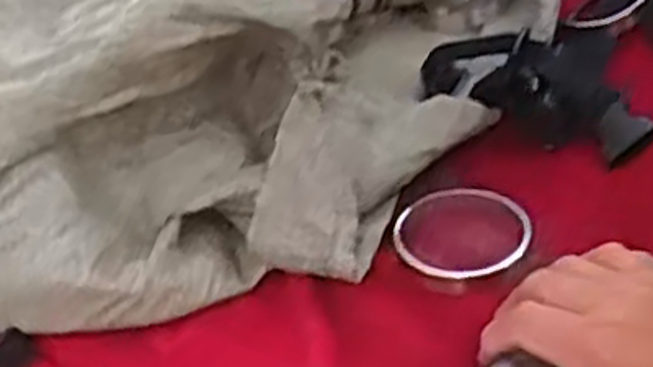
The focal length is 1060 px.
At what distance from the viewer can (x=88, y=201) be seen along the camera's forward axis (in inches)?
21.22

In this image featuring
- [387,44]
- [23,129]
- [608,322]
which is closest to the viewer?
[608,322]

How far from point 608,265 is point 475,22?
0.866ft

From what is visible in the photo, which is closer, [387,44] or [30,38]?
[30,38]

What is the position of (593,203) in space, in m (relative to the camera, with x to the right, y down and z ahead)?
(0.150, 0.011, 0.587)

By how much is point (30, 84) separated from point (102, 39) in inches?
1.56

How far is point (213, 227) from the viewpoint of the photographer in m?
0.569

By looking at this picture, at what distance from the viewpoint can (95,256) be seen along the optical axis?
20.59 inches

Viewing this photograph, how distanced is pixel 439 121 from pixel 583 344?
0.199 meters

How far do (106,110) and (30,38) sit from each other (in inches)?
2.34

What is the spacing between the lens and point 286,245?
1.760ft

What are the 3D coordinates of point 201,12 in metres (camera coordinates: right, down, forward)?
(-0.061, -0.084, 0.539)

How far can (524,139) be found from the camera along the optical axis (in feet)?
2.017

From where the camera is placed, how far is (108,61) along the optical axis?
1.680ft

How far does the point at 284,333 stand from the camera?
0.533m

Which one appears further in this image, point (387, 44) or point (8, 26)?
point (387, 44)

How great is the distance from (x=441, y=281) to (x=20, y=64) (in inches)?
8.97

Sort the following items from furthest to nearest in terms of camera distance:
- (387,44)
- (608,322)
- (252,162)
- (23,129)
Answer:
(387,44)
(252,162)
(23,129)
(608,322)

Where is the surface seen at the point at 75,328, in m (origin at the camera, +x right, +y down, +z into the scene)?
(-0.122, 0.071, 0.538)

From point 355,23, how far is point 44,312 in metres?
0.297

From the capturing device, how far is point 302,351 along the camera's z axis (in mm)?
523

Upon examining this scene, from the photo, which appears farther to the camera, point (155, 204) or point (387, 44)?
point (387, 44)

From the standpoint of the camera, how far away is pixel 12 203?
0.519 m
